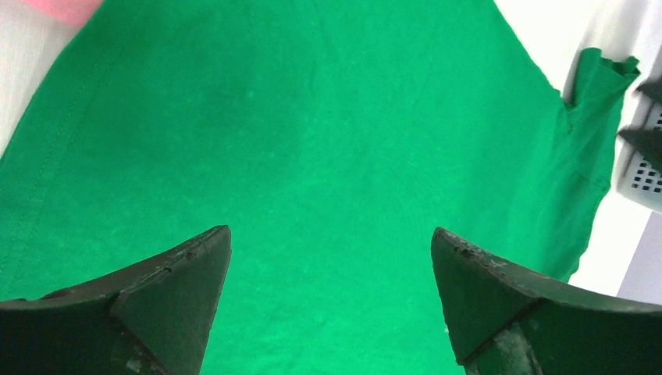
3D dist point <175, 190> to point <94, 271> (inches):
2.4
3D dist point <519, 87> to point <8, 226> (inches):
15.6
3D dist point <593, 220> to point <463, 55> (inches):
14.8
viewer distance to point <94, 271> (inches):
7.3
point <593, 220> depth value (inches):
19.1
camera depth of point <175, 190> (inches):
7.7
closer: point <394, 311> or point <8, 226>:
point <8, 226>
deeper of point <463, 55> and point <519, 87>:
point <519, 87>
